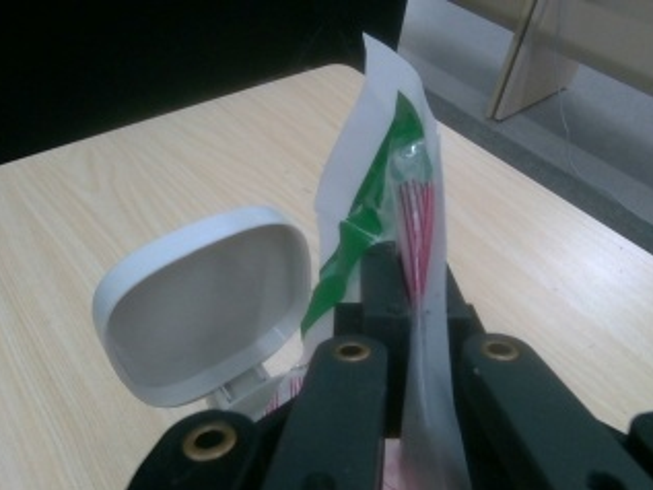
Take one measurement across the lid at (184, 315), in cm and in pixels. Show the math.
Real span ≈ 7.3 cm
Endpoints: (107, 354), (308, 253)
Span in the image = √((308 − 107)² + (354 − 253)²) = 225 px
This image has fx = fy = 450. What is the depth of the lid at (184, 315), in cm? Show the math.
Depth = focal length × real span / span in the image = 450 × 7.3 / 225 = 14.6 cm
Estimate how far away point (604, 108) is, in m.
2.073
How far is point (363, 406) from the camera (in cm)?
5.9
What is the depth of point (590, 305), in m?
0.368
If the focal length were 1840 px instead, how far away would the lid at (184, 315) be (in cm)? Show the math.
Depth = focal length × real span / span in the image = 1840 × 7.3 / 225 = 59.7 cm
